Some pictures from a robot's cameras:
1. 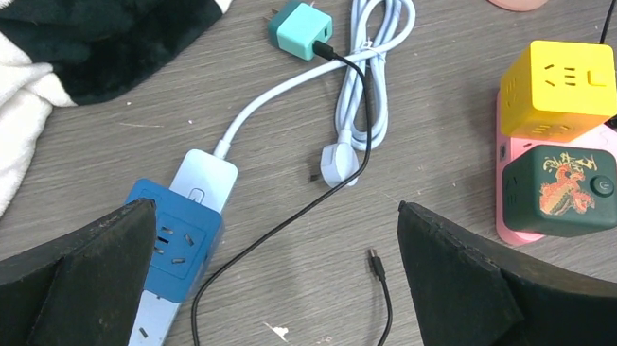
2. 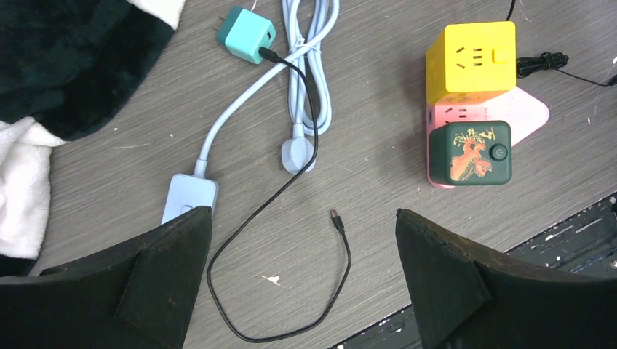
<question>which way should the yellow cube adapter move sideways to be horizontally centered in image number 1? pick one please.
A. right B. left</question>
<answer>B.</answer>
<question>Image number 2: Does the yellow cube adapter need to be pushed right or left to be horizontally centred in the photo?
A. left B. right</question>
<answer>A.</answer>
